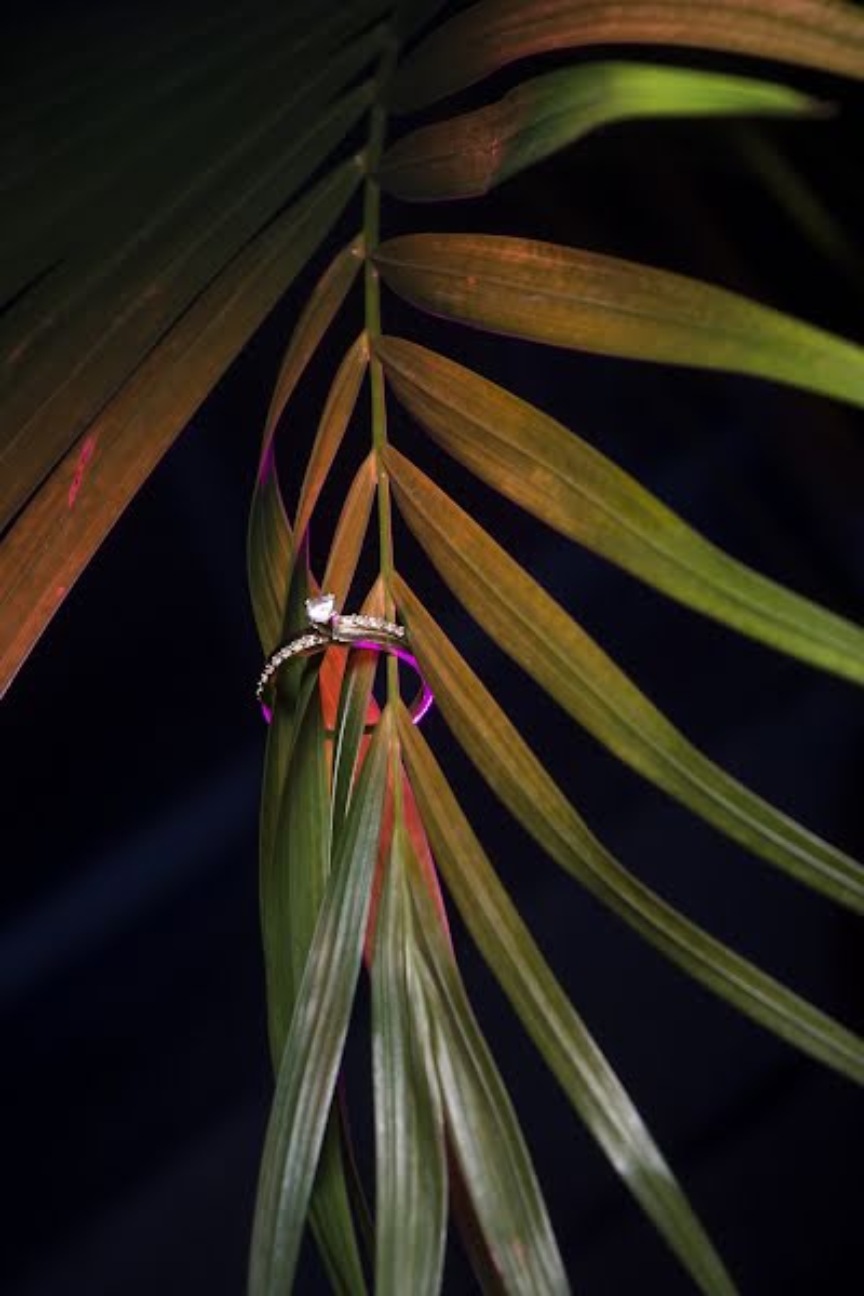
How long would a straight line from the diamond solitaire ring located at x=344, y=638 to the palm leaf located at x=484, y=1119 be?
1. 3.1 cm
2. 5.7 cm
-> 2
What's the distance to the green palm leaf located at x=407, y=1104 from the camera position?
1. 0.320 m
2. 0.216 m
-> 2
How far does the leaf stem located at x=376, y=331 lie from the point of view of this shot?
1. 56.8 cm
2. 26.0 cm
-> 2
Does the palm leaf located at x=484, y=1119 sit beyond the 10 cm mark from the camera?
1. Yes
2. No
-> 1
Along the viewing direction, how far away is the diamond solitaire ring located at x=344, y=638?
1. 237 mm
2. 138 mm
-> 1
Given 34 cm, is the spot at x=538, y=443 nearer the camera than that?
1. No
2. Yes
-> 2
